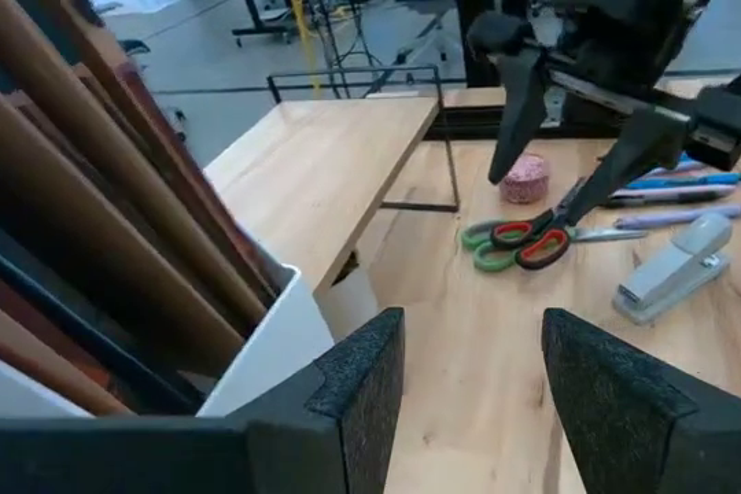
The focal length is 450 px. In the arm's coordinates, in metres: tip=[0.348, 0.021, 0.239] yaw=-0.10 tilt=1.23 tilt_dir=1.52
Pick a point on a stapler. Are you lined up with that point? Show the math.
Stapler: at (673, 269)
Where the gripper would land if it went straight down: below the image
Error right in the image ≈ 0.173 m
Error up in the image ≈ 0.220 m
Image right, in the arm's axes = (cos(yaw), sin(yaw)) = (cos(-0.10), sin(-0.10)) = (0.995, -0.100)
Image up, in the arm's axes = (-sin(yaw), cos(yaw)) = (0.100, 0.995)
Move = error right × image right + error up × image up = 0.173 × (0.995, -0.100) + 0.220 × (0.100, 0.995) = (0.194, 0.202) m
Target = tip + move = (0.348, 0.021) + (0.194, 0.202) = (0.542, 0.223) m
Length of the move = √(0.194² + 0.202²) = 0.280 m
Lined up (within 0.02 m)? 0.280 ≥ 0.02, so no
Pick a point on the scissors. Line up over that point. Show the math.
Scissors: at (549, 264)
Where the gripper would land if it went straight down: below the image
Error right in the image ≈ 0.071 m
Error up in the image ≈ 0.262 m
Image right, in the arm's axes = (cos(yaw), sin(yaw)) = (cos(-0.10), sin(-0.10)) = (0.995, -0.100)
Image up, in the arm's axes = (-sin(yaw), cos(yaw)) = (0.100, 0.995)
Move = error right × image right + error up × image up = 0.071 × (0.995, -0.100) + 0.262 × (0.100, 0.995) = (0.097, 0.254) m
Target = tip + move = (0.348, 0.021) + (0.097, 0.254) = (0.445, 0.275) m
Length of the move = √(0.097² + 0.254²) = 0.272 m
Lined up before the move (within 0.02 m)? 0.272 ≥ 0.02, so no
